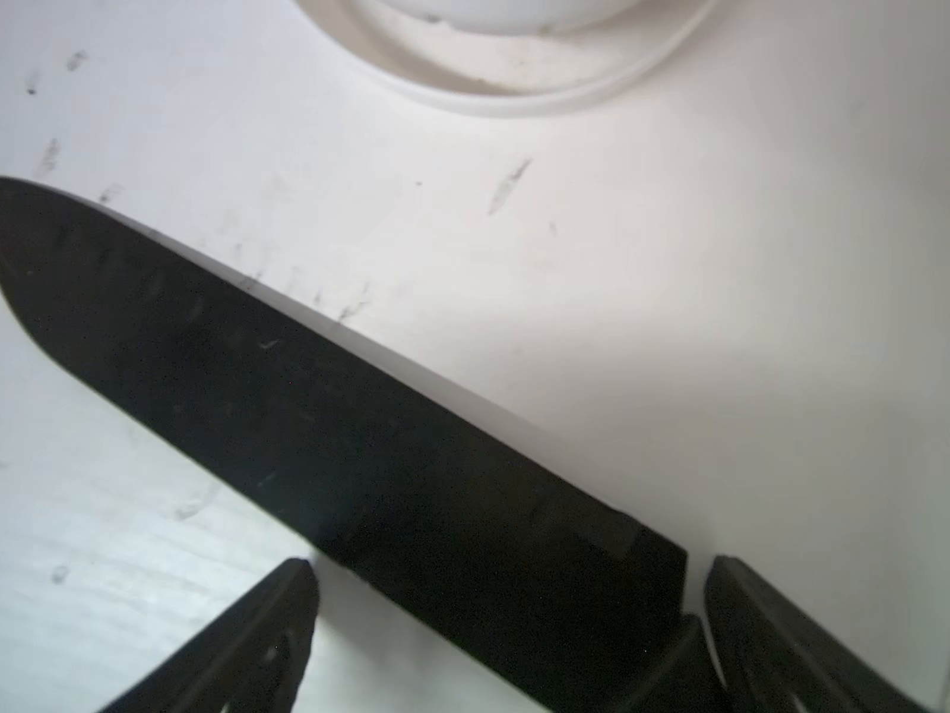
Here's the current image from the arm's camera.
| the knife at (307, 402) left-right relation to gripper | Left |
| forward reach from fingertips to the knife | 1.9 cm |
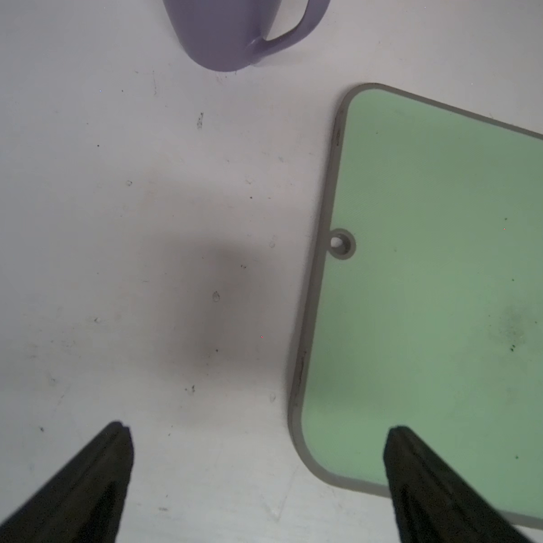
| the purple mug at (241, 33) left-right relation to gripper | Left |
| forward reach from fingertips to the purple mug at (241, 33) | 15.8 cm |
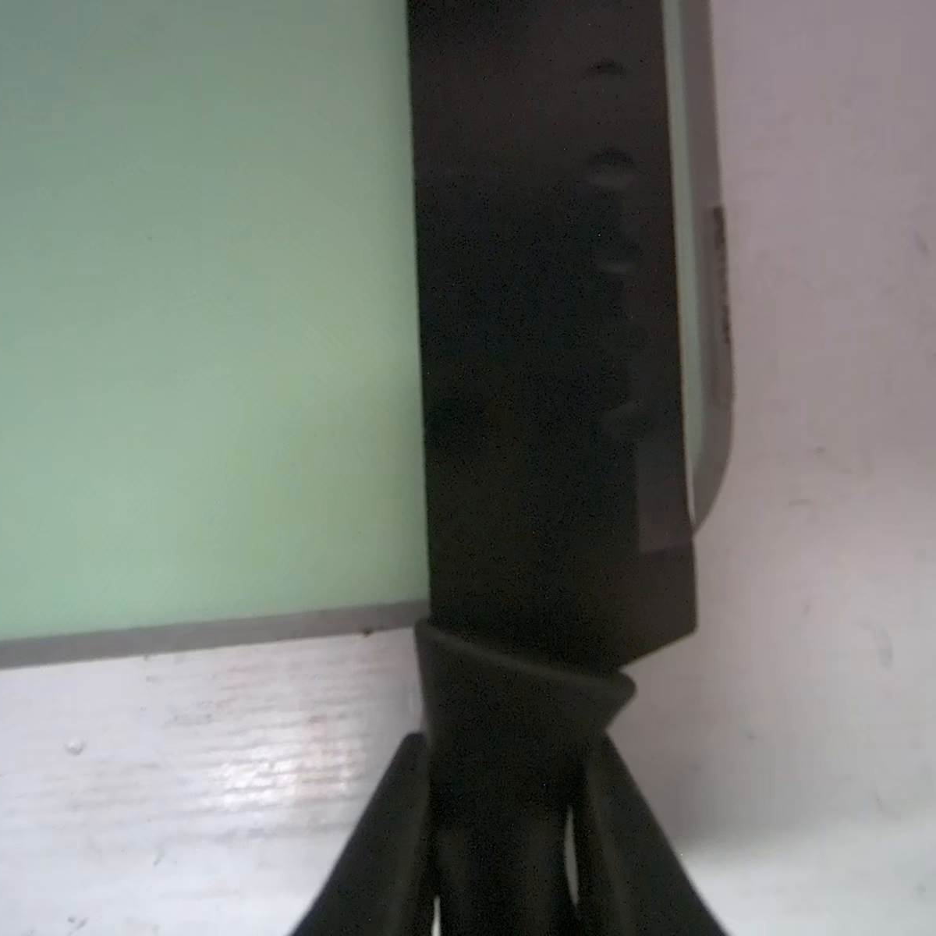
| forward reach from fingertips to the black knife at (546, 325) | 1.9 cm |
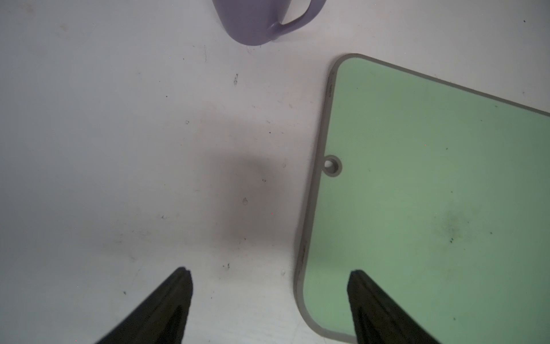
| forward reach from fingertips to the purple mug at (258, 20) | 14.0 cm |
